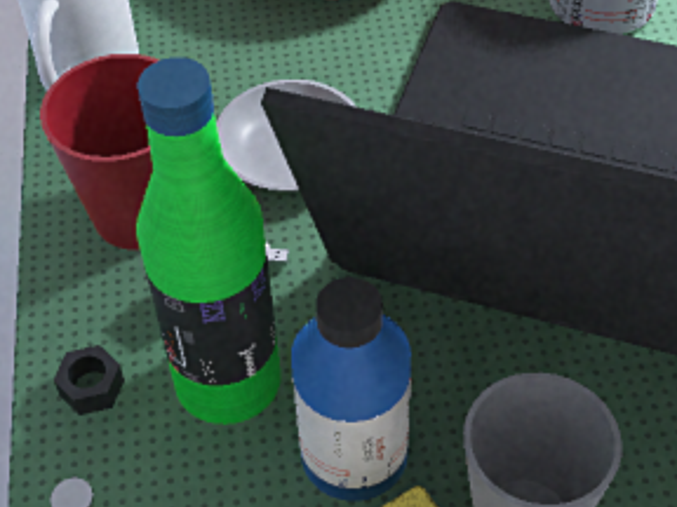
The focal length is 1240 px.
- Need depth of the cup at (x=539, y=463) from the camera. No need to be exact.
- Around 0.63 m.
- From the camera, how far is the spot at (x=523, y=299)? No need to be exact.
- 0.68 m, roughly.
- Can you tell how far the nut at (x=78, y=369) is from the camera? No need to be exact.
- Close to 0.69 m.
